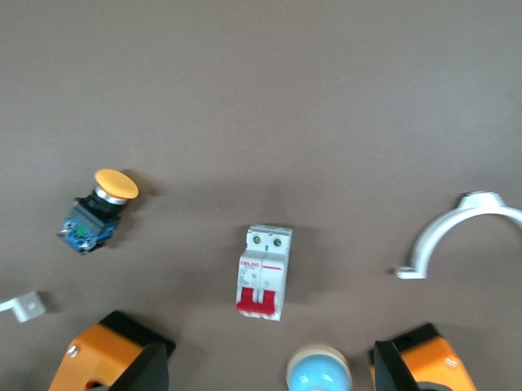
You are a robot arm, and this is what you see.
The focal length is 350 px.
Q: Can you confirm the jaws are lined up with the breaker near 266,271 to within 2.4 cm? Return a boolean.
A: true
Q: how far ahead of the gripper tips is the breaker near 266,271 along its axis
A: The breaker near 266,271: 12.0 cm.
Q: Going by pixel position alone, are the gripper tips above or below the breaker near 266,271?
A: The gripper tips appear below the breaker near 266,271 in the frame.
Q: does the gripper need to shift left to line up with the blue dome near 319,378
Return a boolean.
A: false
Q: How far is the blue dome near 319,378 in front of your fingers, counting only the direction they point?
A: That'd be 15.0 cm.
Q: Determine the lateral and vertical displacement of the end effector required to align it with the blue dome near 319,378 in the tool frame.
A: It's 3.6 cm right and 10.5 cm down.
